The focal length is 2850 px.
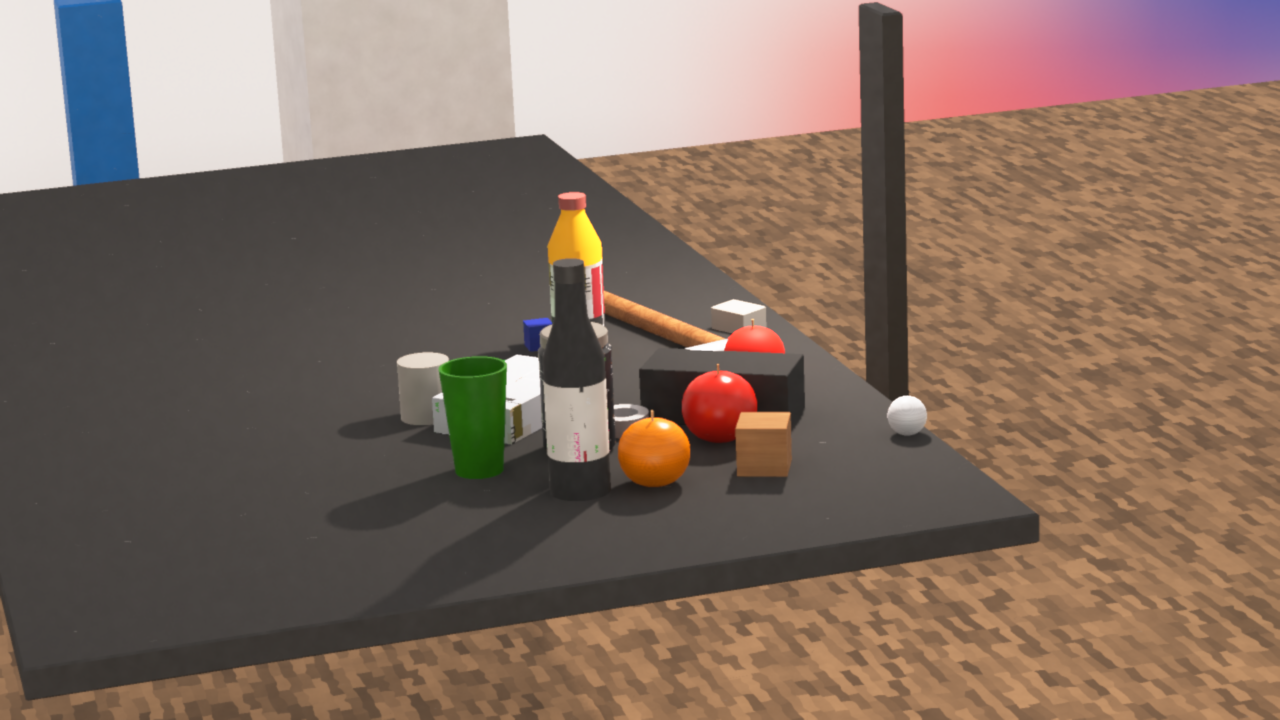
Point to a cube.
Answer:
[763,444]

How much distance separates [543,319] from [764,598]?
1.499 m

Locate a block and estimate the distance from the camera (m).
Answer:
(737, 316), 3.244 m

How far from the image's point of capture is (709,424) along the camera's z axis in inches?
112.71

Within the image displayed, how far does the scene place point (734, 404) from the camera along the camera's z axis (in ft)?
9.382

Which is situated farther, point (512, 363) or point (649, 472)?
point (512, 363)

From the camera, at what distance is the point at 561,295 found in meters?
2.707

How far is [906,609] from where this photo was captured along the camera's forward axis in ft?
15.009

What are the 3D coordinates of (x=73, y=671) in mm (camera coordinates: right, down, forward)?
(-484, 266, 2429)

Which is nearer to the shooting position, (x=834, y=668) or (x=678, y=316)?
(x=678, y=316)

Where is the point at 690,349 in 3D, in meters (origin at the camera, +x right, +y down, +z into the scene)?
(0.053, -0.011, 3.006)

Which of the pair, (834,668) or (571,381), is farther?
(834,668)

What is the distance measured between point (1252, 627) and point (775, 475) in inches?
73.68

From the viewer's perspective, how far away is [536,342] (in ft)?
10.581

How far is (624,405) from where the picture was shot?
2965mm

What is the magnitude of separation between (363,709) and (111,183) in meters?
0.876

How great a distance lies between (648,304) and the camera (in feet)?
11.115

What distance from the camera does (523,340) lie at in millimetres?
3269

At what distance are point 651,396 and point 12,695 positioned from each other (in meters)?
1.814
